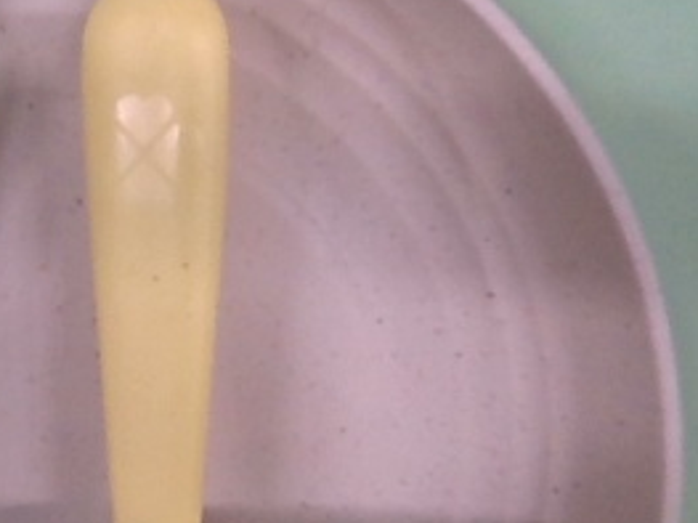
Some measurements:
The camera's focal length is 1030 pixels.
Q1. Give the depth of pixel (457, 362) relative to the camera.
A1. Maybe 18.0 cm.

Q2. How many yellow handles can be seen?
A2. There is one yellow handle.

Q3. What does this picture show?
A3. A close-up of a yellow, handle-shaped object with a small embossed mark, over a speckled pinkish round dish.

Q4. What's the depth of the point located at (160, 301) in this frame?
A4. Depth: 13.2 cm.

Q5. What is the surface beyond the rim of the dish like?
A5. A plain pale green surface

